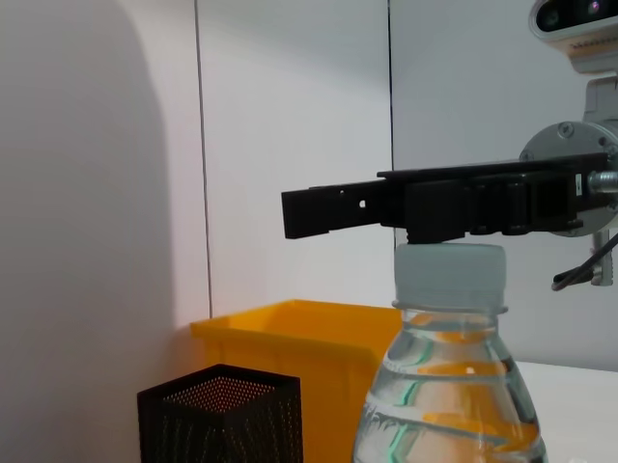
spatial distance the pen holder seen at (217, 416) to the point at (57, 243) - 18.8 centimetres
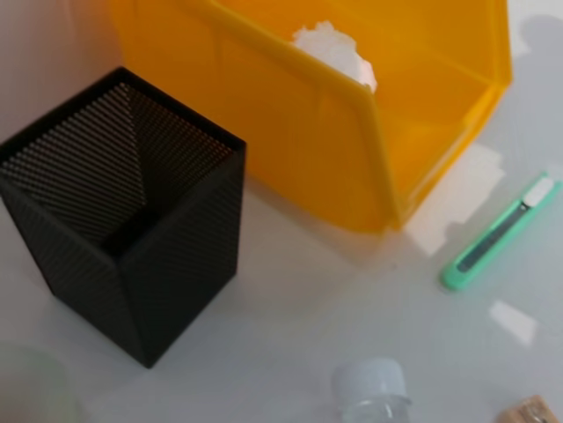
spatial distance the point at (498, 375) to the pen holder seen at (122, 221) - 21.8 centimetres
